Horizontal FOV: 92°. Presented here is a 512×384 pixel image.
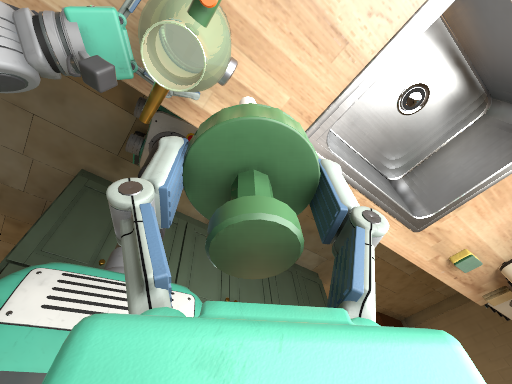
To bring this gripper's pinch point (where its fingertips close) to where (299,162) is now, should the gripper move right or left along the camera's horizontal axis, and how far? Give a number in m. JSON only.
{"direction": "right", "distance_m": 0.023}

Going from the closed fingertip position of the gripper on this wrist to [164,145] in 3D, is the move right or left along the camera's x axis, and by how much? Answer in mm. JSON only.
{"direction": "left", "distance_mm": 40}

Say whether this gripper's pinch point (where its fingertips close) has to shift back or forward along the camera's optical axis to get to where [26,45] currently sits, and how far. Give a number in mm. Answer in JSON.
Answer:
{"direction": "forward", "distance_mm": 128}

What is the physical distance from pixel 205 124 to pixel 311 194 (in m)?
0.06

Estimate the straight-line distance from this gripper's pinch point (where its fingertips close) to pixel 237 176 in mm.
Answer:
14

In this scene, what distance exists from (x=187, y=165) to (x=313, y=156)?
0.06 metres

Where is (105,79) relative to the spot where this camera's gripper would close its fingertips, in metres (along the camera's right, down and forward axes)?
(-0.148, -0.104, 0.118)

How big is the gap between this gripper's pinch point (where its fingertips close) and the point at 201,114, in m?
0.40

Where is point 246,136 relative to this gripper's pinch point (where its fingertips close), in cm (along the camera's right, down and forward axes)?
(-0.2, -1.6, -2.0)

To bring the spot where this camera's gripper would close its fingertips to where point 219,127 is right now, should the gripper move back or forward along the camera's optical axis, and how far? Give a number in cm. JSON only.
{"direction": "back", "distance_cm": 2.3}

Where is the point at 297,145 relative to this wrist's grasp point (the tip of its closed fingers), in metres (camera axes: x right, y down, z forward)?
(0.021, -0.013, -0.017)

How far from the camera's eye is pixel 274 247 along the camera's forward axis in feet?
0.28

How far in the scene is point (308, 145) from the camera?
110 millimetres

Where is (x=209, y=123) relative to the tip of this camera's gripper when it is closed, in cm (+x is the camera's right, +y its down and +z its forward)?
(-1.9, -2.3, -1.4)

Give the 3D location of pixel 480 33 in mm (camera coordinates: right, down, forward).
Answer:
(479, -338, 523)

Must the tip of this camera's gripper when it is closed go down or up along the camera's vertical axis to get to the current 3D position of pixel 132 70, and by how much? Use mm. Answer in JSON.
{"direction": "up", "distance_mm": 143}

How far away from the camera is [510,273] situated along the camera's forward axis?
901mm

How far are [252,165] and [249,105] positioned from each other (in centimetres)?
2.7

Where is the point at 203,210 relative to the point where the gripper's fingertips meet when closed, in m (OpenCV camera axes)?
(-0.026, 0.018, 0.004)

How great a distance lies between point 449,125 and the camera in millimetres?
740
